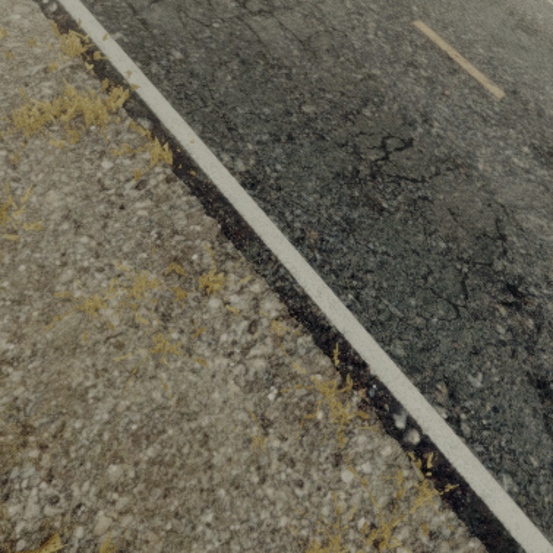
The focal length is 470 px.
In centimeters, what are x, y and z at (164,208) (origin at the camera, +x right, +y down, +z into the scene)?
(-89, -58, 386)

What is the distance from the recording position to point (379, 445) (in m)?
3.42

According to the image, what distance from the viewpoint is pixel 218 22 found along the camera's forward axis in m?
4.71

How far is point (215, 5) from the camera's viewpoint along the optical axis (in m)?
4.82

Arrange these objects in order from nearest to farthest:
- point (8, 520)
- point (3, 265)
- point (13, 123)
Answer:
point (8, 520) → point (3, 265) → point (13, 123)

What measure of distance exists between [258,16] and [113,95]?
6.33 feet

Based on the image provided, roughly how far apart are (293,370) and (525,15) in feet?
22.2

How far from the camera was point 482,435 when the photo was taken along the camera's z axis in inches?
136

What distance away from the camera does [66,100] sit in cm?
392

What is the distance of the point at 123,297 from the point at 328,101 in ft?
8.87

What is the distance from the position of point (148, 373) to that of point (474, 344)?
2458 millimetres

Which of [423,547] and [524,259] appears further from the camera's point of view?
[524,259]

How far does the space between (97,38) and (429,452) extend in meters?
4.52

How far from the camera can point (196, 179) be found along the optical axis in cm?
394

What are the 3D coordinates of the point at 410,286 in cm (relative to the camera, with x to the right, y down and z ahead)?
(112, 6, 384)

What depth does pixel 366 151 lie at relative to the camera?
172 inches

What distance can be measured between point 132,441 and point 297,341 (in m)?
1.24

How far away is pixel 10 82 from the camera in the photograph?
407cm

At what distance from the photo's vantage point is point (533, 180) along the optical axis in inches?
184

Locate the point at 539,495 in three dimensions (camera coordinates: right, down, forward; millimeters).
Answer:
(1843, 1496, 3360)

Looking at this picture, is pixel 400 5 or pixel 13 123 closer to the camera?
pixel 13 123

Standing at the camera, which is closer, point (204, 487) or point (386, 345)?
point (204, 487)

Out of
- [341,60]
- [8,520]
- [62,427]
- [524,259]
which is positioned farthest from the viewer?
[341,60]
